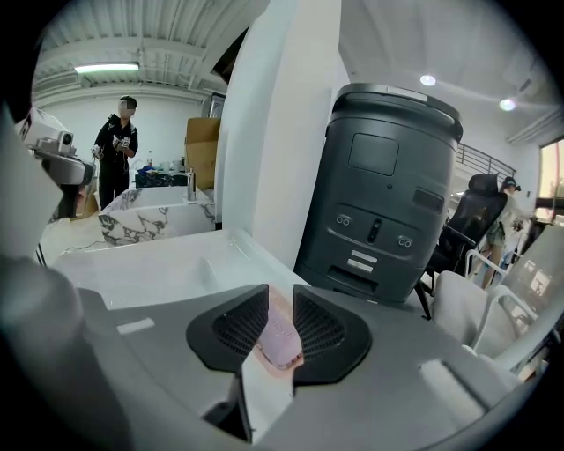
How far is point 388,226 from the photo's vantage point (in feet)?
1.247

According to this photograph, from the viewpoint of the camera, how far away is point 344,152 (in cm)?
41.2

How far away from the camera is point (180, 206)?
425 mm

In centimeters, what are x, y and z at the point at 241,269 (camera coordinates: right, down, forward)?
(-8.4, 9.7, 25.0)

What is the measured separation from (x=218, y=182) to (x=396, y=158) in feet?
4.090

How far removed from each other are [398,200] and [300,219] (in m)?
0.342

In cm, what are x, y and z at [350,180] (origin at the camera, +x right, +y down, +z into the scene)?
(23.2, -14.3, 42.1)

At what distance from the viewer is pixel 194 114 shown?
7.910 feet

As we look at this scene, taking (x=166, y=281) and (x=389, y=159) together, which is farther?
(x=389, y=159)

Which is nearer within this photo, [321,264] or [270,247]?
[270,247]

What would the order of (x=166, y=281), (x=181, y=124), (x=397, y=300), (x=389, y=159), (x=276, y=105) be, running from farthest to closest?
(x=181, y=124)
(x=397, y=300)
(x=389, y=159)
(x=276, y=105)
(x=166, y=281)

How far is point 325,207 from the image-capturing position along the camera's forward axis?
49.1 centimetres

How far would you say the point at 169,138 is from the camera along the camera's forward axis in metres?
2.292

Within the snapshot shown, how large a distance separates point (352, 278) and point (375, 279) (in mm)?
94

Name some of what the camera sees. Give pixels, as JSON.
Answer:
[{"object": "soap", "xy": [280, 339]}]

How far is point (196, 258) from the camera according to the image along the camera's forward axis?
0.253m

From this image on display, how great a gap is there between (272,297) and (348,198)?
0.401 meters

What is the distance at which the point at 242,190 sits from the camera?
33.8 cm
